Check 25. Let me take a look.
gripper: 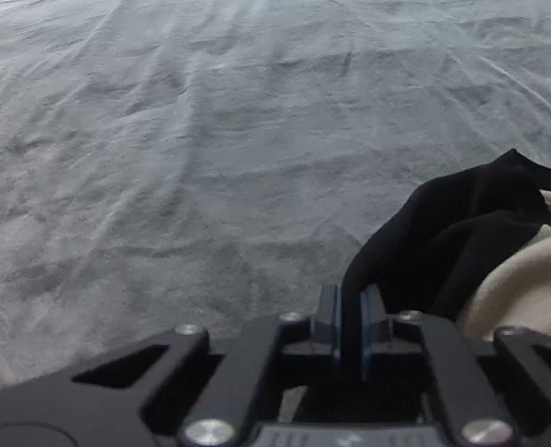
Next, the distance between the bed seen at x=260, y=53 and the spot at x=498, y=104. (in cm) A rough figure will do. I get 19 centimeters.
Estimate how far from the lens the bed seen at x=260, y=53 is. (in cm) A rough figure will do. It's 36 centimeters away.
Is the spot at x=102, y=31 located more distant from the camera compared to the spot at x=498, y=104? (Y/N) Y
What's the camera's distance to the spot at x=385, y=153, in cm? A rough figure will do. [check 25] 26 centimeters, roughly.
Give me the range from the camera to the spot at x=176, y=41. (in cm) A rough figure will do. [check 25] Roughly 40 centimeters from the viewpoint.
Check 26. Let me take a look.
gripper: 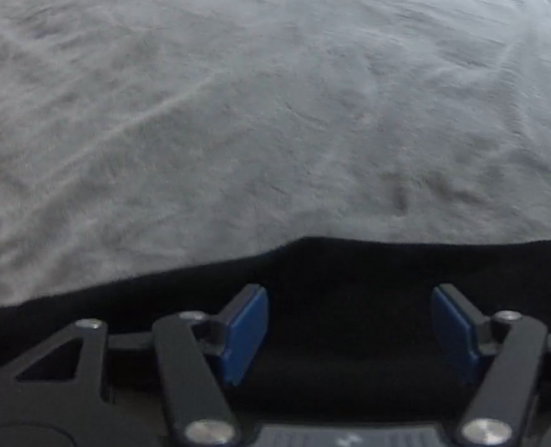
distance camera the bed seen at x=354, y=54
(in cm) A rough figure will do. I'd say 37 centimeters.
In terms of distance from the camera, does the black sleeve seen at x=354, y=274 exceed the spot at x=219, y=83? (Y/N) N
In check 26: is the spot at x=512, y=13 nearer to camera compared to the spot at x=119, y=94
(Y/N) N
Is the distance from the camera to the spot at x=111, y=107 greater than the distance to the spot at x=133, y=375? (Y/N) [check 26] Y
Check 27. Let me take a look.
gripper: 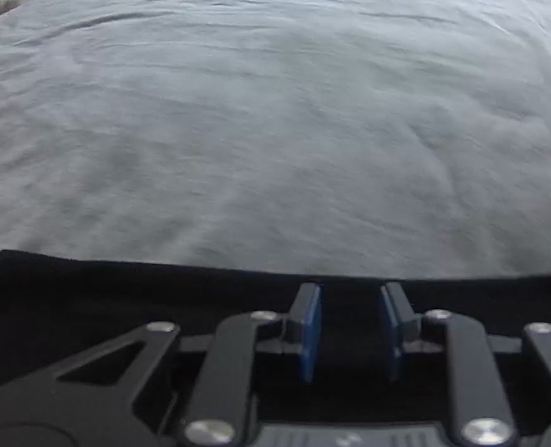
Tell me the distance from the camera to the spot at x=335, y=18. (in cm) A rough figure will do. About 49 centimeters.
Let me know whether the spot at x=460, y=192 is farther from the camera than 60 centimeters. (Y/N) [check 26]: N
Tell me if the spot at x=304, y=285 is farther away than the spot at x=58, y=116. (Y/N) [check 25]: N
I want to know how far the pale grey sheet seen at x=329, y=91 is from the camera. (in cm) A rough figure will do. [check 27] 35 centimeters from the camera.
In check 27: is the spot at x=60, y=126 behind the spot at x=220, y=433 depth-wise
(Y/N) Y
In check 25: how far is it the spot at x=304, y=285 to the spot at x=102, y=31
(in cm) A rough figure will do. Just about 37 centimeters.
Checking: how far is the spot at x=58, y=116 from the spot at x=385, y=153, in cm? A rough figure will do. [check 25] I get 24 centimeters.
